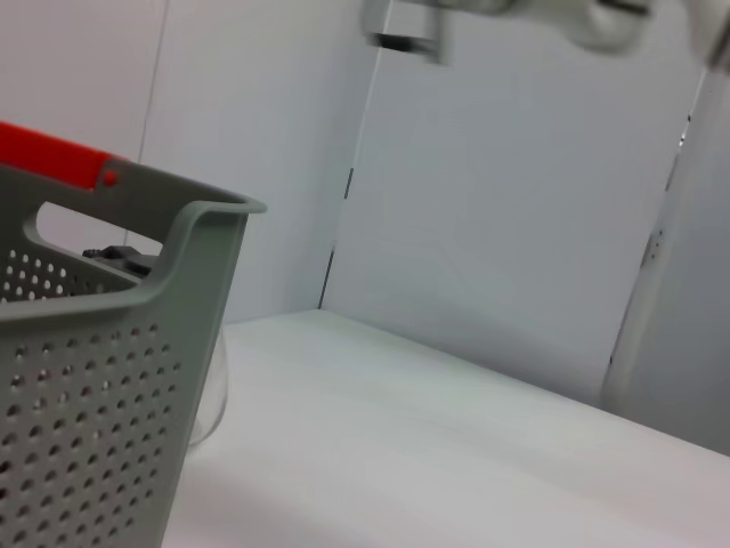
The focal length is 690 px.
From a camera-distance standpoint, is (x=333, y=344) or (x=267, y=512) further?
(x=333, y=344)

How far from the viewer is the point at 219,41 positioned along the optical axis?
665 mm

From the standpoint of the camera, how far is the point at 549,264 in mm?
874

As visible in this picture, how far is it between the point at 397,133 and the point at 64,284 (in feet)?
2.00

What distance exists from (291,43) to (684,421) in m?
0.64

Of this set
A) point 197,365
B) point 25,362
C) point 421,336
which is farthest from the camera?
point 421,336

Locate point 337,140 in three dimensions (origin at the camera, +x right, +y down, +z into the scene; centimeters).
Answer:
(-2.8, -18.0, 90.8)

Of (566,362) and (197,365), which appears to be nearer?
(197,365)

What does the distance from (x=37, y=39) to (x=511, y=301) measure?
0.61 m

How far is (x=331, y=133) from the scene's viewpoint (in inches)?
35.08

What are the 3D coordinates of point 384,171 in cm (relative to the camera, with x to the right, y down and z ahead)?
(3.7, -14.7, 95.0)

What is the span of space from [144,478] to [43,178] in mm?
203

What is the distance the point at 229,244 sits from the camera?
1.029 feet

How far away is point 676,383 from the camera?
33.33 inches

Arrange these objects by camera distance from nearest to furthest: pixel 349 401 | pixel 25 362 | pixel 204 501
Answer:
pixel 25 362
pixel 204 501
pixel 349 401

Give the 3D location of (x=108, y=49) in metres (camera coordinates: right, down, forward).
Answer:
(-0.199, -0.183, 0.558)

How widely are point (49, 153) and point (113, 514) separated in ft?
0.73

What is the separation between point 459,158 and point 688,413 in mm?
422

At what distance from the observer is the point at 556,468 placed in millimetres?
623

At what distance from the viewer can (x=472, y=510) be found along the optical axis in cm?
50.6

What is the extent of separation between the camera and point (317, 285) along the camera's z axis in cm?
97.7

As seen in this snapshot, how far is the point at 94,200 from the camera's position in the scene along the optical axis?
401mm

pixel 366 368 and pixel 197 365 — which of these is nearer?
pixel 197 365
